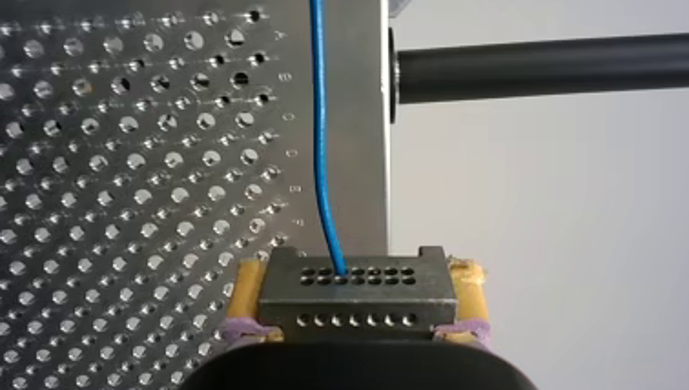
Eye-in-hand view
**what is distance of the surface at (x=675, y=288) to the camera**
23.3 inches

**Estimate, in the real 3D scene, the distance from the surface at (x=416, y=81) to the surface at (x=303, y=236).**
4.2 inches

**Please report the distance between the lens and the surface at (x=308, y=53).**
10.7 inches

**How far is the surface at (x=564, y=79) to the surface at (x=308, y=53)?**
5.5 inches

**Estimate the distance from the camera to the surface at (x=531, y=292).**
23.4 inches

